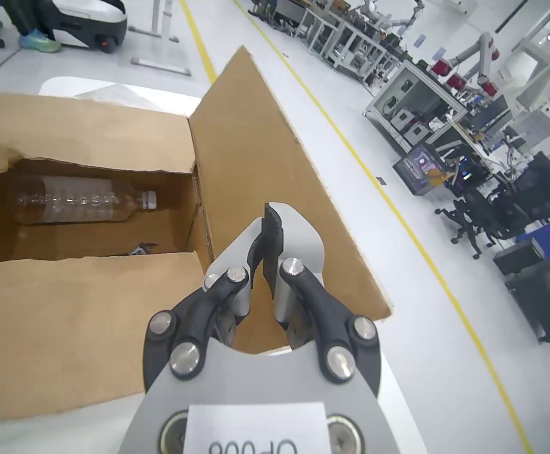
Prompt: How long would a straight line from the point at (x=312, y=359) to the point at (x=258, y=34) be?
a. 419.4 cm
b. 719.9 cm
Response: a.

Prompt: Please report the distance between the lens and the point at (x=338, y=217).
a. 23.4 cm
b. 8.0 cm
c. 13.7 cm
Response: c.

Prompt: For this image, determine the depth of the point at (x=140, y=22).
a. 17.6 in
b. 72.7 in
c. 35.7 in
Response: b.

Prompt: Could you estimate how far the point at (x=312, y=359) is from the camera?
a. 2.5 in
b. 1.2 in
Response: a.

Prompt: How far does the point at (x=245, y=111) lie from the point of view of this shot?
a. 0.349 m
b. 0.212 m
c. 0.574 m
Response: b.

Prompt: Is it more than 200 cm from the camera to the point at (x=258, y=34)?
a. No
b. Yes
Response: b.

